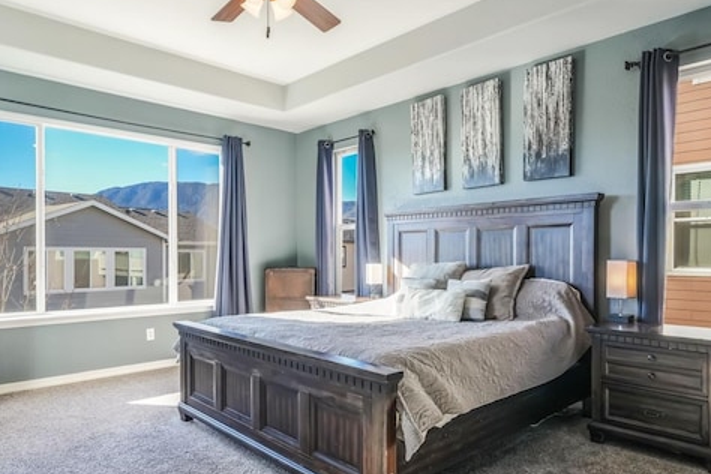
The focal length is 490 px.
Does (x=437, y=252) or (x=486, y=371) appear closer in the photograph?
(x=486, y=371)

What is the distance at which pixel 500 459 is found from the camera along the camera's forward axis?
2.70m

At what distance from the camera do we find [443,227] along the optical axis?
442 cm

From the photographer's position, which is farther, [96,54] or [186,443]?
[96,54]

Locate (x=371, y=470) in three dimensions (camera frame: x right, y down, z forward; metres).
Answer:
(0.07, 1.00, 2.07)

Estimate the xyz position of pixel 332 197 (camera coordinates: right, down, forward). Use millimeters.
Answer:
(-263, -466, 5868)

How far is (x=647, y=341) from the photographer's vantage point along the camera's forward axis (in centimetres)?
272

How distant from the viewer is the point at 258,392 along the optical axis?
278 cm

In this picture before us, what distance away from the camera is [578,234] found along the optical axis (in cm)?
349

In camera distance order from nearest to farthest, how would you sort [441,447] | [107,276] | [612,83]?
[441,447], [612,83], [107,276]

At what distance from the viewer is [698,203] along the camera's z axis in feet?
10.2

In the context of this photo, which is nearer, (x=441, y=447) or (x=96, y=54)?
(x=441, y=447)

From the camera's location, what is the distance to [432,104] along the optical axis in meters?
4.67

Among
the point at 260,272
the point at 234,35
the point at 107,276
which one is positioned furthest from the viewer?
the point at 260,272

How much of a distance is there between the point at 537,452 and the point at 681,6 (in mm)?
2889

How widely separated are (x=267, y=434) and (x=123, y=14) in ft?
10.7

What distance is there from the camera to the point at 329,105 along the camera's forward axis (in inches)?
206

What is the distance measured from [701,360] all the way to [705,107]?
2.90 metres

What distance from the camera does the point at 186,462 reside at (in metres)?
2.80

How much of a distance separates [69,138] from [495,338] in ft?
14.3

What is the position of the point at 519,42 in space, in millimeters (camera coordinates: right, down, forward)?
(1208, -1419, 3567)

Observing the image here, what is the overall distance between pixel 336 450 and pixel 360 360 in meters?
0.45

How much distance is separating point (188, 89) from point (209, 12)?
1.10 m
